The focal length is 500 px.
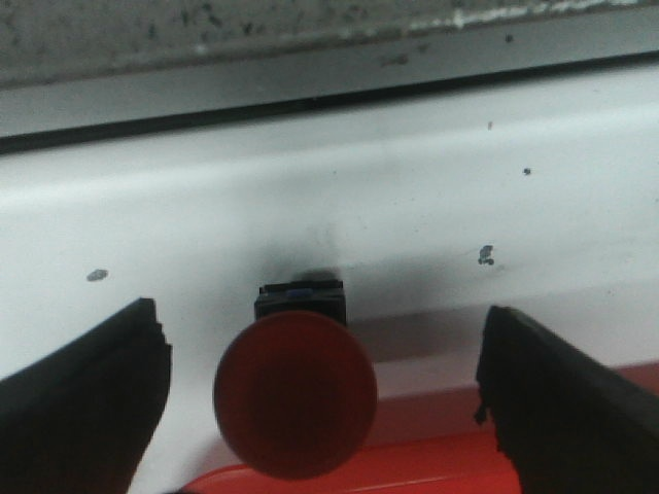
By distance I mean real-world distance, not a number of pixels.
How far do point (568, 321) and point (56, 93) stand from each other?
0.589 feet

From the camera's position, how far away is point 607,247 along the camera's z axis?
0.192 m

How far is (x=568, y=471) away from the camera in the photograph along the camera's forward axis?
0.080 meters

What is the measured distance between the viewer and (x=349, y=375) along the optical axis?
0.115 m

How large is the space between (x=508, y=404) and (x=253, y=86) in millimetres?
92

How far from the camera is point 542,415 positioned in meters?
0.087

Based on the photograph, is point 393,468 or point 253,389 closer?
point 253,389

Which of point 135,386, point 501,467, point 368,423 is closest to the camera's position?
point 135,386

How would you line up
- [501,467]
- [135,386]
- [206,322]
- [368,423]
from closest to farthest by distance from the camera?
[135,386], [368,423], [501,467], [206,322]

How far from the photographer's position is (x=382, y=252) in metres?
0.191

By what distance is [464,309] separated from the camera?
19.0 cm

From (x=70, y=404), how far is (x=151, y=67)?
64mm

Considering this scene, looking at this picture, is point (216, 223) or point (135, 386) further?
point (216, 223)

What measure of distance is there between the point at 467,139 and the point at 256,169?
8.2cm

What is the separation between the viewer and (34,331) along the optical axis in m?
0.189

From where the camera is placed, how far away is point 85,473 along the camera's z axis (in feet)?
0.260

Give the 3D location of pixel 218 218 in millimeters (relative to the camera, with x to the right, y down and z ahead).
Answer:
(-42, -2, 191)

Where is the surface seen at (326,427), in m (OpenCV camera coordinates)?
(-0.001, 0.046, 0.114)

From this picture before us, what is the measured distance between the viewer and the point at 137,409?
94mm

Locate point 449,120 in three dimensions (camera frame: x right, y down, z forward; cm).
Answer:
(4.6, -4.0, 19.4)

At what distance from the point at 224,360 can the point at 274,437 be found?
21 millimetres

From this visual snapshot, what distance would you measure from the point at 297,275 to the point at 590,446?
0.128 meters

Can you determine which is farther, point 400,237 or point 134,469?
point 400,237
